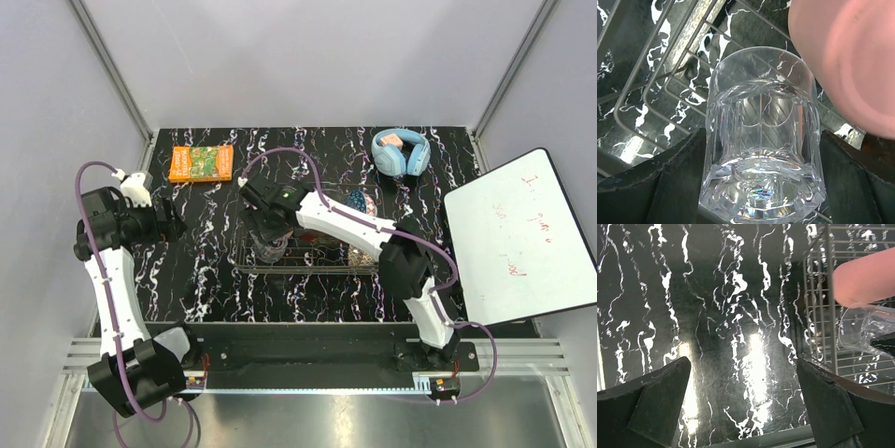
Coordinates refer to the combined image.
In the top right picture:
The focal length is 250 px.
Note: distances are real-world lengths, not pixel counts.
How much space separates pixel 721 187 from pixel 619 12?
101 mm

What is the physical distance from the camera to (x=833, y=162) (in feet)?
0.36

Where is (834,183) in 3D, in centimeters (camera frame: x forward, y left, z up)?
(11.1, -4.1, -3.3)

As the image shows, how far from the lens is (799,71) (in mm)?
150

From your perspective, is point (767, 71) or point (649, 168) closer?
point (649, 168)

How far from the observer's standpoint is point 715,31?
9.08 inches

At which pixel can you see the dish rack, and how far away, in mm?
(657,43), 244 mm

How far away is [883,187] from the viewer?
63mm

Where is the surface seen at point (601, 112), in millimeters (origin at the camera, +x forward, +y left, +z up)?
(288, 162, 0)

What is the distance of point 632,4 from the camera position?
0.761ft

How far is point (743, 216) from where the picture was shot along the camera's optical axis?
132 millimetres

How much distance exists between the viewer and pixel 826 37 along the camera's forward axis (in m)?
0.08

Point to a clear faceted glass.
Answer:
[761, 137]

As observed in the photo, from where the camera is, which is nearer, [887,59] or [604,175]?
[887,59]

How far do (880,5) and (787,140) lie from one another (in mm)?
73

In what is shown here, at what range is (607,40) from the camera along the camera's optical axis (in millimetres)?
132

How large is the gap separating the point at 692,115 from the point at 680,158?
0.18 metres

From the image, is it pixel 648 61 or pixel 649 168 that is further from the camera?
pixel 648 61

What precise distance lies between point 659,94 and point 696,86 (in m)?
0.04

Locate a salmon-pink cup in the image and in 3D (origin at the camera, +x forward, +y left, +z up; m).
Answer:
(883,43), at (0.072, -0.043, 0.021)
